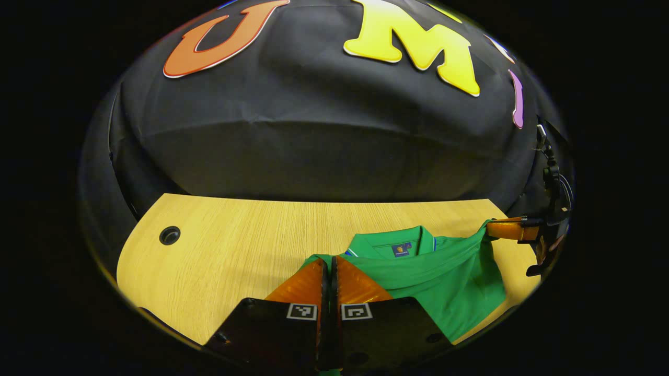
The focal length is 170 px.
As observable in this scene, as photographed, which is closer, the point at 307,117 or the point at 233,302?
the point at 233,302

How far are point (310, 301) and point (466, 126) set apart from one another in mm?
453

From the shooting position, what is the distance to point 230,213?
0.28m

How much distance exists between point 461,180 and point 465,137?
15.3 cm

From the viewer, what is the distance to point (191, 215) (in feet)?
0.81

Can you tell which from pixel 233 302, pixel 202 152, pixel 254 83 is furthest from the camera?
pixel 202 152

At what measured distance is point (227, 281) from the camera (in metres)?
0.16

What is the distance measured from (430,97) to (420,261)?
1.100 feet

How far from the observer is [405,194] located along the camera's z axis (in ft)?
1.24

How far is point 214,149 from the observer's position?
0.25 metres

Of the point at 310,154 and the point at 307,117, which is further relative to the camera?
the point at 310,154

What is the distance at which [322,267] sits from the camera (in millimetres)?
124

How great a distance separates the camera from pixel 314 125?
0.26 meters

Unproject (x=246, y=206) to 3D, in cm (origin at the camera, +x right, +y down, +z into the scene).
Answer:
(-17.6, 3.4, 30.7)

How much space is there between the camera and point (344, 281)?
0.10 m

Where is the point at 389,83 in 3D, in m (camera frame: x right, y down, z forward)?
(0.100, -0.216, 0.224)

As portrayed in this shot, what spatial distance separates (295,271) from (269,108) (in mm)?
289
